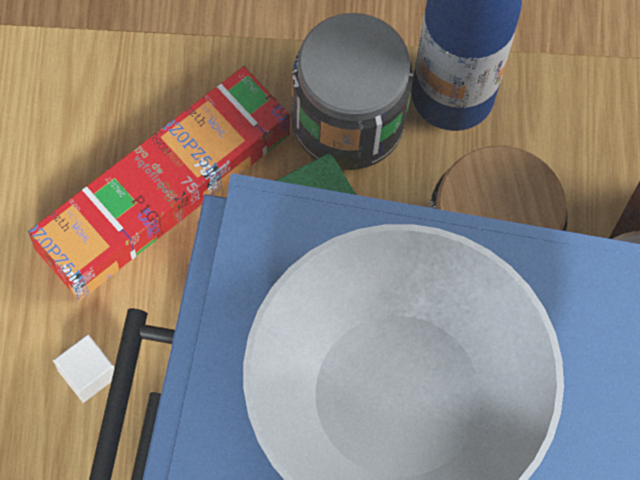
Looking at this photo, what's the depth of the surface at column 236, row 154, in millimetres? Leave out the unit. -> 1151
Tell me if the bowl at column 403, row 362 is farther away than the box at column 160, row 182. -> Nope
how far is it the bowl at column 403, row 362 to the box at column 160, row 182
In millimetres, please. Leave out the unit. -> 398
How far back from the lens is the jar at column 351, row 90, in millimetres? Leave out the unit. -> 1105
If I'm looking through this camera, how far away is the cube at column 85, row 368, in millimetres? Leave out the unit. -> 1106
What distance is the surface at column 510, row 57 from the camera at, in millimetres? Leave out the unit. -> 1222
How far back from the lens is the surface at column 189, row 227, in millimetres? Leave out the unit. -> 1171
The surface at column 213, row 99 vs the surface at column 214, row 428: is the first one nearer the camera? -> Nope
